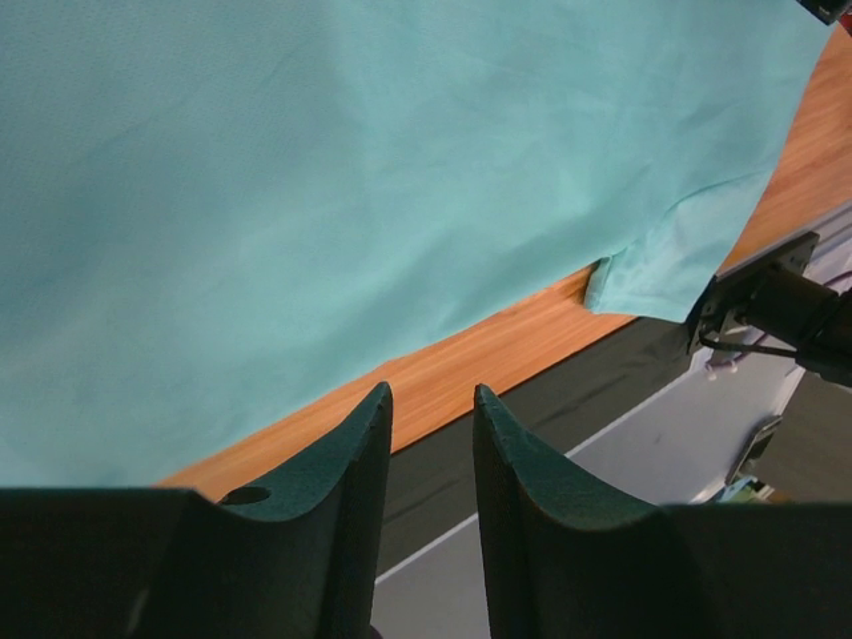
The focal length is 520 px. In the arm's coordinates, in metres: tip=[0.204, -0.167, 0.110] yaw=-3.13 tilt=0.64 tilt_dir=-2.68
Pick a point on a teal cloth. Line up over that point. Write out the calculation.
Teal cloth: at (261, 199)
Spot straight below the gripper: (300, 259)
Offset right in the picture ≈ -0.012 m
Offset up in the picture ≈ 0.030 m
Picture right, in the arm's axes = (cos(yaw), sin(yaw)) = (cos(-3.13), sin(-3.13)) = (-1.000, -0.012)
Picture up, in the arm's axes = (-sin(yaw), cos(yaw)) = (0.012, -1.000)
Move = offset right · picture right + offset up · picture up = -0.012 · (-1.000, -0.012) + 0.030 · (0.012, -1.000) = (0.012, -0.030) m
Goal = tip + move = (0.204, -0.167) + (0.012, -0.030) = (0.216, -0.197) m
Length of the move = √(0.012² + (-0.030)²) = 0.032 m
Lined up to begin with (within 0.02 m)? 0.032 ≥ 0.02, so no
